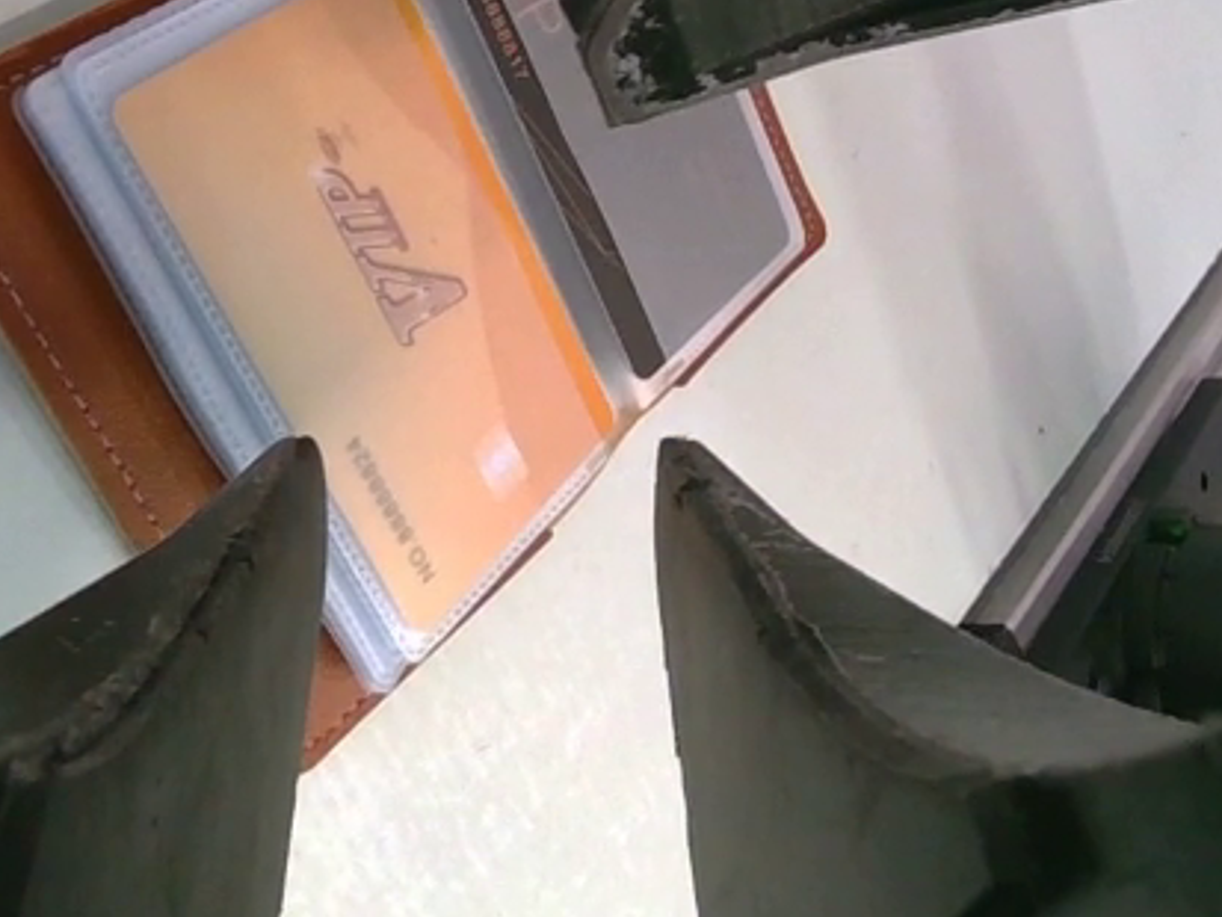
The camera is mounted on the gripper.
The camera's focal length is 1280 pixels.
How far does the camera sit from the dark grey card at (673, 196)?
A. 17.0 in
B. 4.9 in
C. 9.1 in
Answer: C.
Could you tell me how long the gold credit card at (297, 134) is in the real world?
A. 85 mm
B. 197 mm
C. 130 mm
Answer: A.
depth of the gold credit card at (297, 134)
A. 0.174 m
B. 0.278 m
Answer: A.
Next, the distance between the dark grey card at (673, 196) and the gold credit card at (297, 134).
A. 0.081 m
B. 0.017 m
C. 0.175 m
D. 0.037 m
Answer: A.
